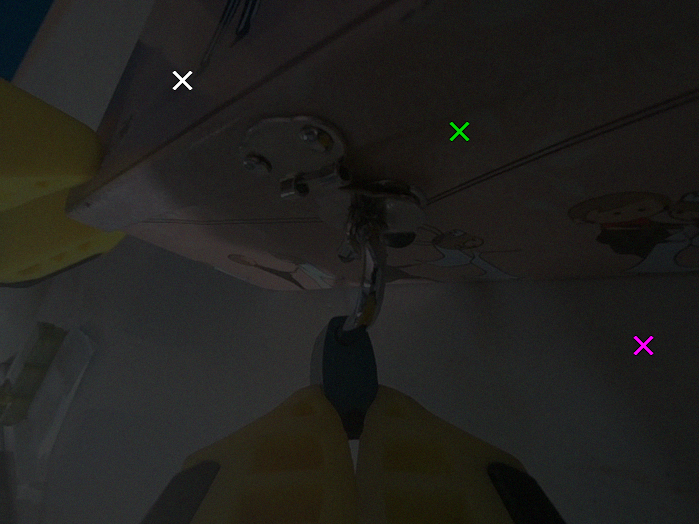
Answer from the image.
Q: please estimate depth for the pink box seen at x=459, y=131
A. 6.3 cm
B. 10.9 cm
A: A. 6.3 cm
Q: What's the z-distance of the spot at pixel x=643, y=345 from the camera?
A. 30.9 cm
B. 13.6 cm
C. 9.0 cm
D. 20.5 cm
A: C. 9.0 cm
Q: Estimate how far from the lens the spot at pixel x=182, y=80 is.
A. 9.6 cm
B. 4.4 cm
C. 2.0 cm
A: A. 9.6 cm
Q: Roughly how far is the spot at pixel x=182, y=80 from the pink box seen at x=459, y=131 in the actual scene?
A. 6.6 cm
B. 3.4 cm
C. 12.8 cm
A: A. 6.6 cm
